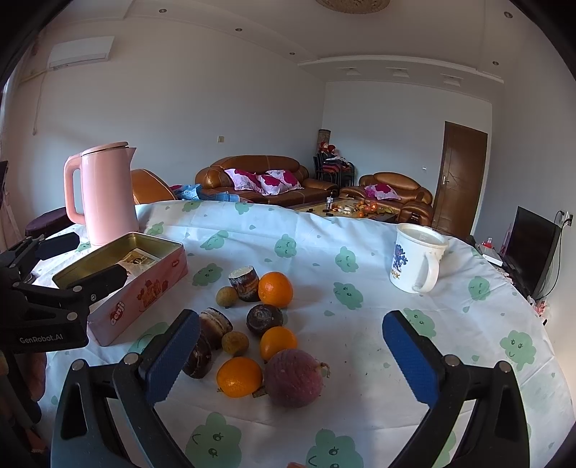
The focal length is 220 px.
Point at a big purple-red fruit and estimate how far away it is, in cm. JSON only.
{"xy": [293, 378], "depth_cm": 14.0}
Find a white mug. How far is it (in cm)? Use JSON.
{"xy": [416, 263], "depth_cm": 30.5}
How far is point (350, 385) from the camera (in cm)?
17.7
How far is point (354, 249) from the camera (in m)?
0.43
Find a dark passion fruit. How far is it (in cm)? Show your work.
Location: (264, 319)
Opposite edges: (247, 326), (280, 309)
Apparent span = sqrt((280 - 247)**2 + (326 - 309)**2) = 37 px
Actual span ~ 4.1 cm
Depth = focal length * actual span / apparent span = 220 * 4.1 / 37 = 24.4 cm
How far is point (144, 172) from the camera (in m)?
1.25
